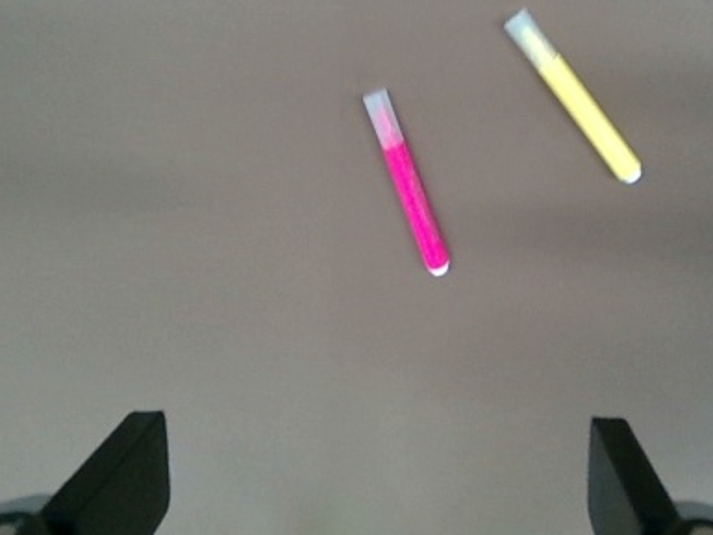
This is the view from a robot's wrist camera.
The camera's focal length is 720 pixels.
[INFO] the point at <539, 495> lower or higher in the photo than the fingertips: lower
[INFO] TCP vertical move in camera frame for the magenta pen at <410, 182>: up
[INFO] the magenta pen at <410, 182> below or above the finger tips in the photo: above
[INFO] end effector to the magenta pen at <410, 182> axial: 12 inches
